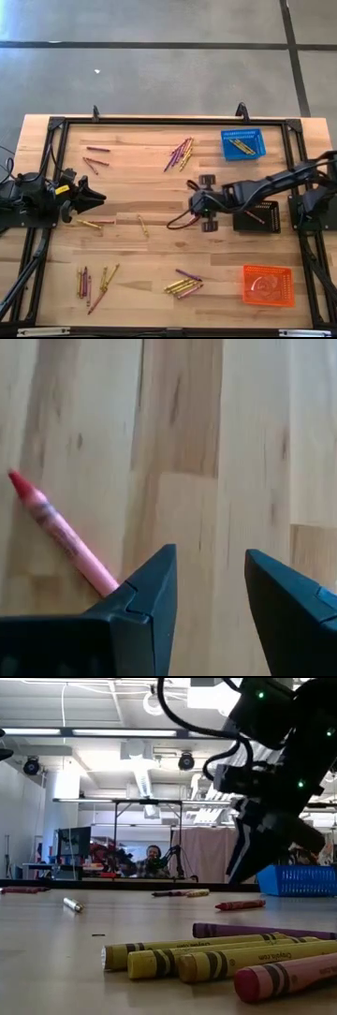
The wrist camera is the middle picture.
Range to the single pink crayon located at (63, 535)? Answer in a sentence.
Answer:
The depth is 125 millimeters.
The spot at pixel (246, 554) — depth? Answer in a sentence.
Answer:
It's 103 millimeters away.
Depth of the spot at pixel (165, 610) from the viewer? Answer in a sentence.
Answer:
The depth is 75 millimeters.
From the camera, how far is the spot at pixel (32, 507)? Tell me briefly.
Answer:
Somewhere near 123 millimeters.
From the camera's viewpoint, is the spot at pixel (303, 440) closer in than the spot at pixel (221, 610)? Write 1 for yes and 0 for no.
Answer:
0
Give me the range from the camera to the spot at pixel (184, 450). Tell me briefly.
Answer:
Estimated at 147 millimeters.
